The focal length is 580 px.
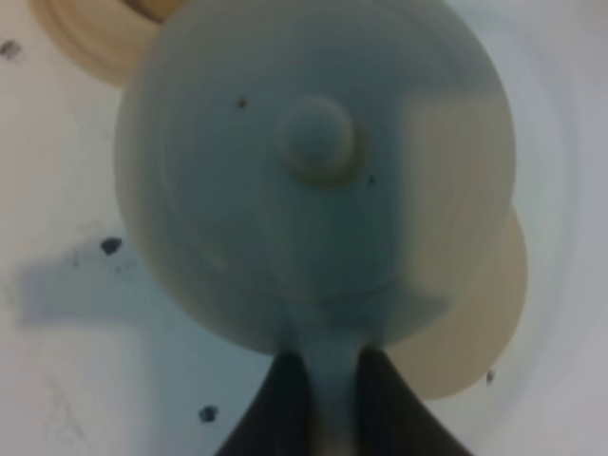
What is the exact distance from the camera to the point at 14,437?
0.203 metres

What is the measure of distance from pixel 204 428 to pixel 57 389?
6.2cm

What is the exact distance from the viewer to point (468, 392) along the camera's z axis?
0.321 meters

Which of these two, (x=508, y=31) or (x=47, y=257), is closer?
(x=47, y=257)

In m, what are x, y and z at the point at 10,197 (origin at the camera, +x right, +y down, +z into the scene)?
(-0.096, -0.010, 0.191)

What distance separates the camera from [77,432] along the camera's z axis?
213 millimetres

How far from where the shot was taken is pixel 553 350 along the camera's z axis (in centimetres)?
35.7

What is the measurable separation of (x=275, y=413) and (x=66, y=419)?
150 mm

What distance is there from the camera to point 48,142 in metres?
0.194

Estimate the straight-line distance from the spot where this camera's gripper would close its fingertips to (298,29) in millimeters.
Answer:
86

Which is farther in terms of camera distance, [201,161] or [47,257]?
[47,257]

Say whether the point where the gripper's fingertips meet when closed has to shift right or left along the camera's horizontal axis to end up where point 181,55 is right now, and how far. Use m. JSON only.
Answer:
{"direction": "left", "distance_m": 0.035}

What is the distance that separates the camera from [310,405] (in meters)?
0.106

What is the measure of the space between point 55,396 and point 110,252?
5.4 cm

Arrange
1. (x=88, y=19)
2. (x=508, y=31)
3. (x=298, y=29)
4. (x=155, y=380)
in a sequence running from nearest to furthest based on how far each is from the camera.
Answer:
(x=298, y=29) < (x=88, y=19) < (x=155, y=380) < (x=508, y=31)

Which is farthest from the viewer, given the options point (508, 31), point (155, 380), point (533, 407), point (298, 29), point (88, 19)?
point (533, 407)

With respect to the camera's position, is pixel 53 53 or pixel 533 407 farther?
pixel 533 407

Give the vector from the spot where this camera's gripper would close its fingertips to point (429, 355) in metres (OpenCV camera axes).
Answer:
(0.057, 0.032, 0.161)

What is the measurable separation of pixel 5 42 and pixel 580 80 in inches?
11.53

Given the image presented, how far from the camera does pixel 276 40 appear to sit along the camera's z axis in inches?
5.88

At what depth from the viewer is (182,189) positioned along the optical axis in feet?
0.500

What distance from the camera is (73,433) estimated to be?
213 millimetres

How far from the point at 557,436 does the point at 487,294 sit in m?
0.146

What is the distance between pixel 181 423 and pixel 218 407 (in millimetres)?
16

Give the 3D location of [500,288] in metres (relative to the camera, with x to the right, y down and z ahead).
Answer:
(0.100, 0.030, 0.299)

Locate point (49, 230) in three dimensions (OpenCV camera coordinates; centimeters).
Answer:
(-8.7, 0.0, 19.8)

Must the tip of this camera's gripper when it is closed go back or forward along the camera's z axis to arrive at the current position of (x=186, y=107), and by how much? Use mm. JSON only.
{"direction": "forward", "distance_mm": 31}
